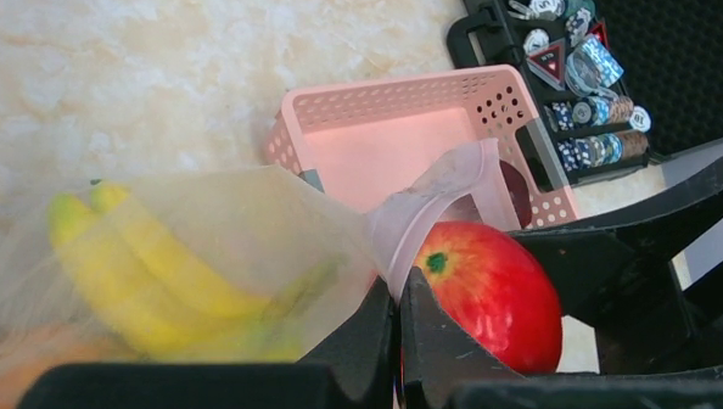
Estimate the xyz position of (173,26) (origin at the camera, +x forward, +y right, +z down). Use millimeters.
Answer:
(472, -163, -156)

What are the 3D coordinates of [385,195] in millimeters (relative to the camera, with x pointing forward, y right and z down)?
(528, 25, -9)

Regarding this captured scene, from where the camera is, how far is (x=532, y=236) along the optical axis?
0.223 meters

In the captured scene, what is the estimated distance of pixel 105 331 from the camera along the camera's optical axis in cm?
33.7

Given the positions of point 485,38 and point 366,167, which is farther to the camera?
point 485,38

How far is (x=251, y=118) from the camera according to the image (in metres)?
0.481

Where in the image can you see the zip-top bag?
(229, 235)

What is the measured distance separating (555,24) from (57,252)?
622 mm

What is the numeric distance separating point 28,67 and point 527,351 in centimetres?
40.9

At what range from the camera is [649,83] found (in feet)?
2.381

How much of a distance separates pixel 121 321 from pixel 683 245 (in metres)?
0.318

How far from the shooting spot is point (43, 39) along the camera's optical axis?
1.363 ft

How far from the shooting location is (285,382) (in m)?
0.033

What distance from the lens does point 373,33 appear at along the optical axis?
589 mm

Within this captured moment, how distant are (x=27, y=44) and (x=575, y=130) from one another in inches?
22.03

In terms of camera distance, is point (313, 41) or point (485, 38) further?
point (485, 38)

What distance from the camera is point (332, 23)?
565mm

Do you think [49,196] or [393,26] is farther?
[393,26]
